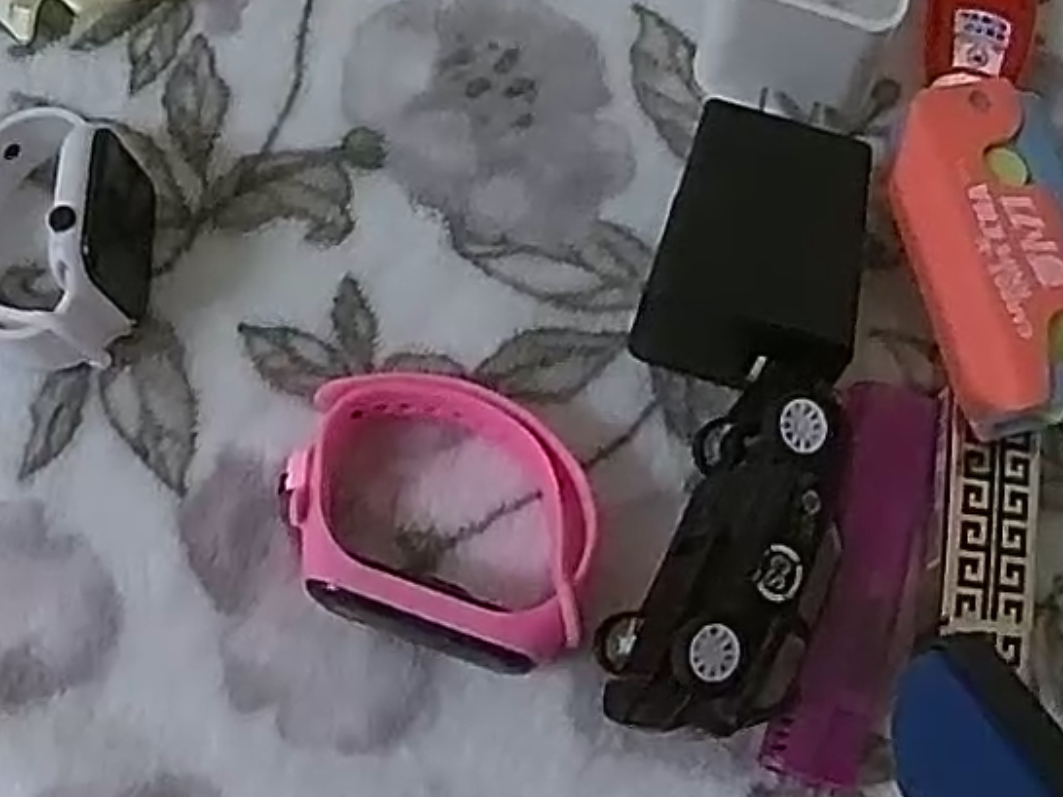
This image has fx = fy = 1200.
**Question:** If you cut the photo vertically between the black toy car and the pink watch, would the pink watch be on the left-hand piece?
A. no B. yes
**Answer:** B. yes

**Question:** For a vector drawn from the pink watch to the black toy car in image coordinates, does its horizontal component point left or right?
A. left B. right
**Answer:** B. right

